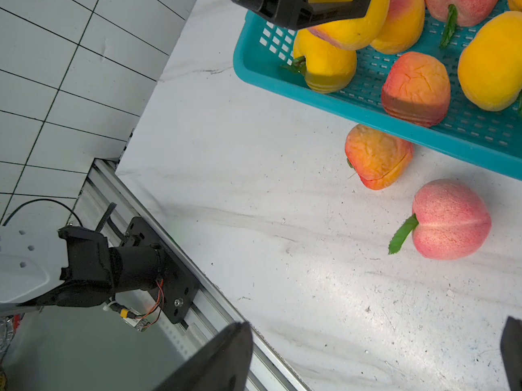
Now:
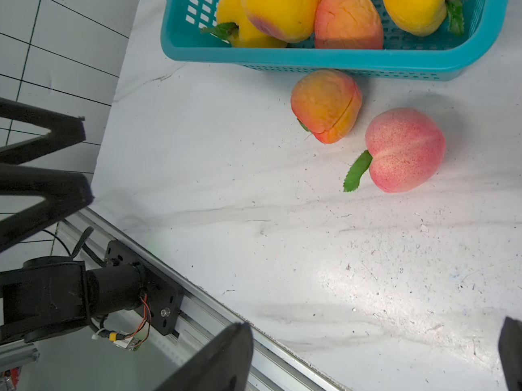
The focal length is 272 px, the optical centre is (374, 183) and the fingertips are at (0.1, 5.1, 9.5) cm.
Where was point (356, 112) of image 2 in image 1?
[405, 166]
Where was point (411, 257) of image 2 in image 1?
[432, 318]
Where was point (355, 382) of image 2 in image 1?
out of view
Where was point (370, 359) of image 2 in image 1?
out of view
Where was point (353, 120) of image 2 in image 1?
[400, 172]
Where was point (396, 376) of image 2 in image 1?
out of view
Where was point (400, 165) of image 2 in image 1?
[446, 241]
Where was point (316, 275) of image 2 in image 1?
[335, 308]
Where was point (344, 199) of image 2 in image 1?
[375, 242]
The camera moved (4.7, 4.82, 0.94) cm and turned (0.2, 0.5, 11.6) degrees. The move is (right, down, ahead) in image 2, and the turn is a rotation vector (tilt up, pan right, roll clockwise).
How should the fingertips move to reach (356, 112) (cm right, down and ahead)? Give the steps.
In image 1: (405, 166)
Lens distortion: small, but non-square pixels can throw off triangulation
Estimated depth ≈ 28.9 cm
Right of the camera ≈ -1.9 cm
Down from the camera ≈ -7.0 cm
From the fingertips = (right, down, depth) − fingertips = (-1.9, -7.0, 28.9) − (0.1, 5.1, 9.5) = (-2.0, -12.1, 19.4) cm
Would the fingertips close on that exact spot? no
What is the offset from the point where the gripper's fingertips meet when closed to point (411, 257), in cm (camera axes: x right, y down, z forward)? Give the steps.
In image 1: (432, 318)
Lens distortion: small, but non-square pixels can throw off triangulation
Estimated depth ≈ 28.0 cm
Right of the camera ≈ 3.8 cm
Down from the camera ≈ 7.2 cm
From the fingertips = (right, down, depth) − fingertips = (3.8, 7.2, 28.0) − (0.1, 5.1, 9.5) = (3.7, 2.1, 18.5) cm
Would the fingertips close on that exact spot? no
